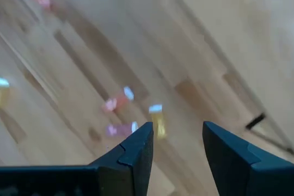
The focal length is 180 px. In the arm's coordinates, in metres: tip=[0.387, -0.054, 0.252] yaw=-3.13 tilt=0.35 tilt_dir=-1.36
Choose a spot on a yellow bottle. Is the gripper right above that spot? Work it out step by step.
Yellow bottle: pixel (158, 122)
Going straight down, the gripper lands at: (178, 104)
Gap right in the picture ≈ -0.042 m
Gap up in the picture ≈ -0.039 m
Picture right, in the arm's axes = (cos(yaw), sin(yaw)) = (cos(-3.13), sin(-3.13)) = (-1.000, -0.012)
Picture up, in the arm's axes = (-sin(yaw), cos(yaw)) = (0.012, -1.000)
Move = gap right × picture right + gap up × picture up = -0.042 × (-1.000, -0.012) + (-0.039) × (0.012, -1.000) = (0.042, 0.040) m
Target = tip + move = (0.387, -0.054) + (0.042, 0.040) = (0.429, -0.014) m
Length of the move = √(0.042² + 0.040²) = 0.058 m
Lined up (within 0.02 m)? 0.058 ≥ 0.02, so no
